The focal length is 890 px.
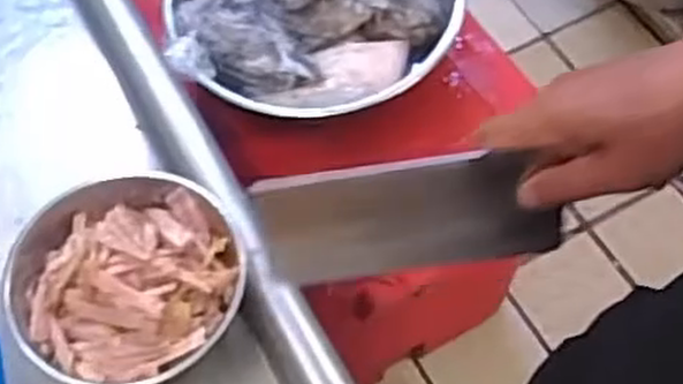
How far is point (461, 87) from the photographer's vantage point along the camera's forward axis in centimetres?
112.5

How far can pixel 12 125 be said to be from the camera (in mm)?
809

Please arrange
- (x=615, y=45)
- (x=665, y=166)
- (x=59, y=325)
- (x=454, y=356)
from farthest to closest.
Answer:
(x=615, y=45) → (x=454, y=356) → (x=59, y=325) → (x=665, y=166)

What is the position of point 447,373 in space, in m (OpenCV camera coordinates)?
(0.182, 0.310, 1.533)

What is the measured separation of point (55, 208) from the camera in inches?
27.20

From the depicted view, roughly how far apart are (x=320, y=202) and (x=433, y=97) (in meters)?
0.587

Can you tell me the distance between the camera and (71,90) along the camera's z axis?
0.825 meters

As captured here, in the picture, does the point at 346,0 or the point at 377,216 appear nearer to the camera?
the point at 377,216

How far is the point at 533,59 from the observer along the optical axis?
191.9cm

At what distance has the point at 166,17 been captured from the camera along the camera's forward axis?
1136 millimetres

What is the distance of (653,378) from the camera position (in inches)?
19.14

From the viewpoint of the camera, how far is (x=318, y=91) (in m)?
1.018

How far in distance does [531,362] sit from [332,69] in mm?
739

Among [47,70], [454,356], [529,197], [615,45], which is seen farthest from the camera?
[615,45]

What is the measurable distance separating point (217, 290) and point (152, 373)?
8.0 cm

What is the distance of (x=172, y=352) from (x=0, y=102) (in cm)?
33.1

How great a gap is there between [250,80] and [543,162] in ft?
1.797

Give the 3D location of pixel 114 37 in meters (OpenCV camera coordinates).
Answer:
(-0.217, -0.148, 0.842)

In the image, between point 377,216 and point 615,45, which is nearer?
point 377,216

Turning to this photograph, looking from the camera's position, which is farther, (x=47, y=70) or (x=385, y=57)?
(x=385, y=57)

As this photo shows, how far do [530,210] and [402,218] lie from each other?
8.0cm

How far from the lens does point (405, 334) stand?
150.1cm

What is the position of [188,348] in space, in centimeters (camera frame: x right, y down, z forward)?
(-11.0, 11.3, 63.8)
